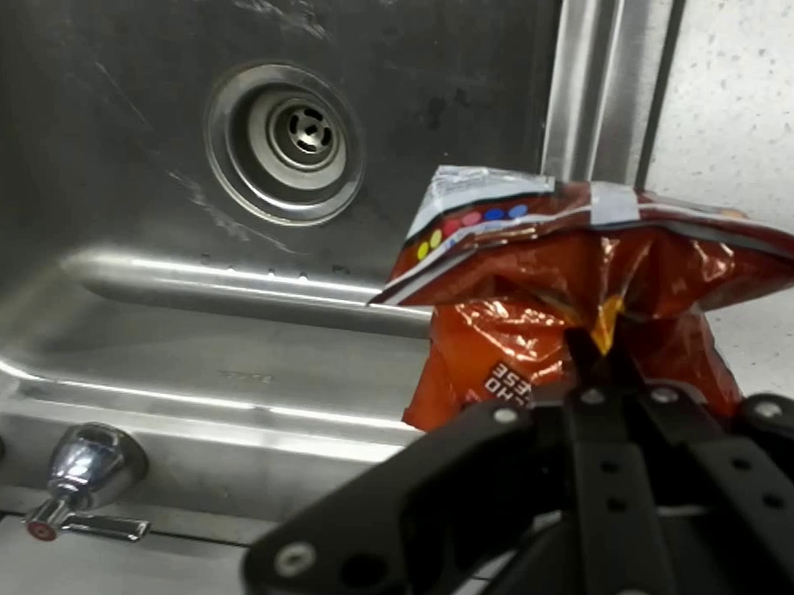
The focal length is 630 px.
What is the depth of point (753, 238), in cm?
13.6
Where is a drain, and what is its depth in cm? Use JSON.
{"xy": [284, 144], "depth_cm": 47.4}
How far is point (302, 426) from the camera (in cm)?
41.3
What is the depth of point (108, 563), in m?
0.455
